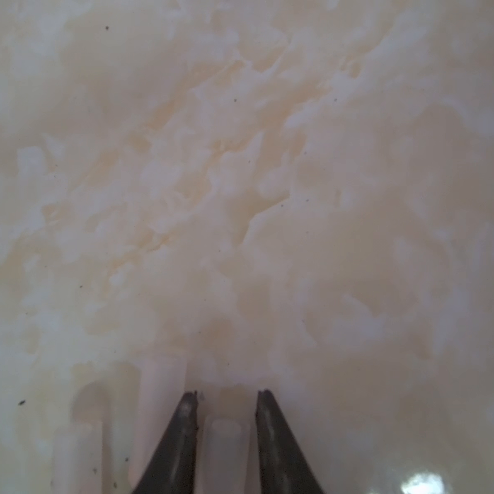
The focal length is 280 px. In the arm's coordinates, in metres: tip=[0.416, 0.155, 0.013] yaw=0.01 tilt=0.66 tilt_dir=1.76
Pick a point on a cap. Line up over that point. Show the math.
Cap: at (225, 448)
Spot straight below the gripper: (224, 403)
Offset right in the picture ≈ 0.000 m
Offset up in the picture ≈ -0.014 m
Picture right, in the arm's axes = (cos(yaw), sin(yaw)) = (cos(0.01), sin(0.01)) = (1.000, 0.010)
Picture up, in the arm's axes = (-sin(yaw), cos(yaw)) = (-0.010, 1.000)
Move = offset right · picture right + offset up · picture up = 0.000 · (1.000, 0.010) + (-0.014) · (-0.010, 1.000) = (0.000, -0.014) m
Goal = tip + move = (0.416, 0.155) + (0.000, -0.014) = (0.416, 0.141) m
Length of the move = √(0.000² + (-0.014)²) = 0.014 m
Lined up before moving (within 0.02 m)? 0.014 < 0.02, so yes
